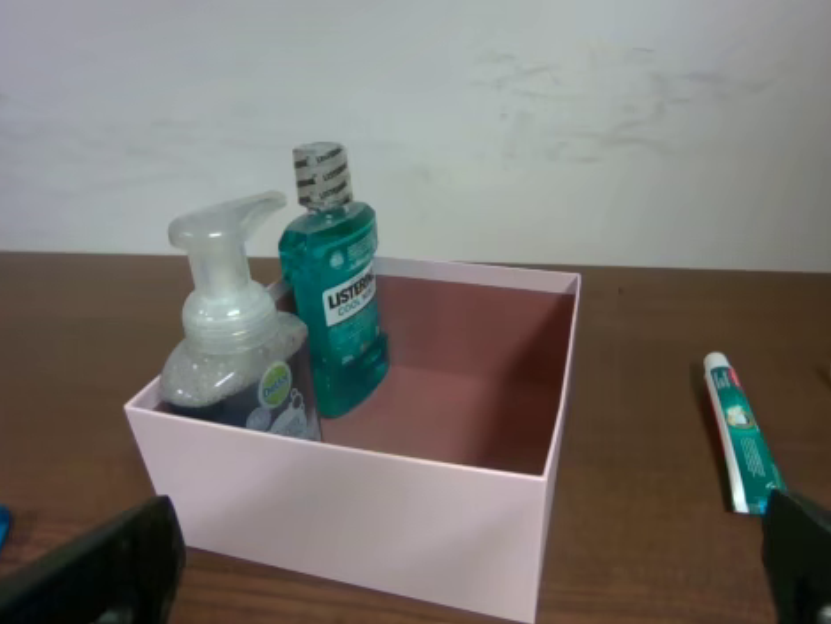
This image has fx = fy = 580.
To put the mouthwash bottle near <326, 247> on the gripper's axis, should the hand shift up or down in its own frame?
down
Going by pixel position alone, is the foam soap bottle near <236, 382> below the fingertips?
no
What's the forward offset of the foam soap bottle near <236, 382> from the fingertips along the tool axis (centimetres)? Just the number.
16
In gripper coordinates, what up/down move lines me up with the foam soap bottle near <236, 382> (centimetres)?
7 down
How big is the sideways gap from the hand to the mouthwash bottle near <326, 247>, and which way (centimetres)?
8 to the left
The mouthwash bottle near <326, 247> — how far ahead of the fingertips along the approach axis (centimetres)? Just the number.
25
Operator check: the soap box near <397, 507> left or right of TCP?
left
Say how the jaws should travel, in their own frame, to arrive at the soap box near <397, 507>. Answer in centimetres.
3 to the left, 10 down, 12 forward
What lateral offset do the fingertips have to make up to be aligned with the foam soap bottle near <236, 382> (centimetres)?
10 to the left
